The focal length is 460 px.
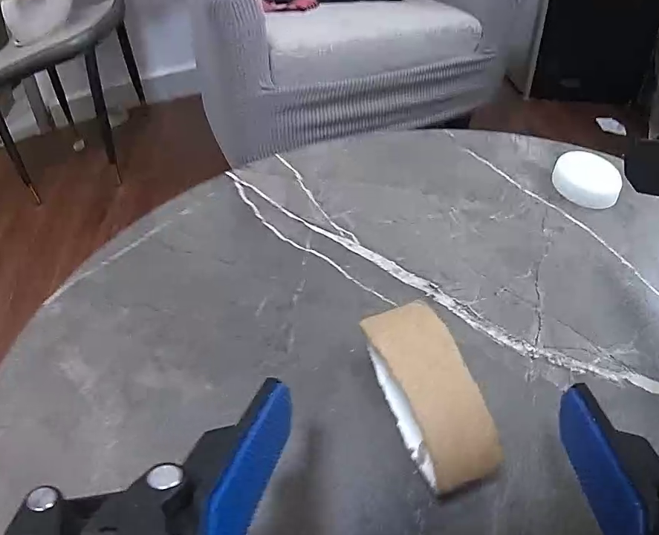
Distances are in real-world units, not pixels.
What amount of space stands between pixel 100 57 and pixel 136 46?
15.0 cm

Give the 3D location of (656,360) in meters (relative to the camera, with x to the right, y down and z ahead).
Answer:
(0.129, 0.039, 0.147)

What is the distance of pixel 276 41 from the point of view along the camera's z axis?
78.3 cm

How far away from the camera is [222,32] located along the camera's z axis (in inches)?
26.95

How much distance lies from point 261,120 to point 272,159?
63.7cm

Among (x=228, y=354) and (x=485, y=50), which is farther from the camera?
(x=485, y=50)

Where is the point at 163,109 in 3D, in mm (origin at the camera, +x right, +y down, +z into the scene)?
(-592, -531, 1438)

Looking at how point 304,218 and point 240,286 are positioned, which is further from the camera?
point 304,218

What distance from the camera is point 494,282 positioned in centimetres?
18.3

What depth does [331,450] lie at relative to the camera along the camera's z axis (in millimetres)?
143

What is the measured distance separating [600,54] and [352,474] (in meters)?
1.559

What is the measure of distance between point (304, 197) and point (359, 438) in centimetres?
12.7

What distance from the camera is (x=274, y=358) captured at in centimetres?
16.8

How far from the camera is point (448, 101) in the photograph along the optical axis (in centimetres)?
97.2

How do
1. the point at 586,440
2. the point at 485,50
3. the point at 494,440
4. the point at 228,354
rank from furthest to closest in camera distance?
1. the point at 485,50
2. the point at 228,354
3. the point at 494,440
4. the point at 586,440

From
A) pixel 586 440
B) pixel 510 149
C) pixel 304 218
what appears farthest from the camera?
pixel 510 149

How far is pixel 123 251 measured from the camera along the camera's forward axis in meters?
0.214

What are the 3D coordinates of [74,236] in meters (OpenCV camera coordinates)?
(-0.662, -0.077, 1.041)

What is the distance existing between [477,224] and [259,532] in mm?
162

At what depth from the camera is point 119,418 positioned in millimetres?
155

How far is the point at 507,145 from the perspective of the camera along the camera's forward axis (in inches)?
9.89

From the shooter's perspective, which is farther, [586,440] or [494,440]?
[494,440]

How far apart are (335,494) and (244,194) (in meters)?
0.156
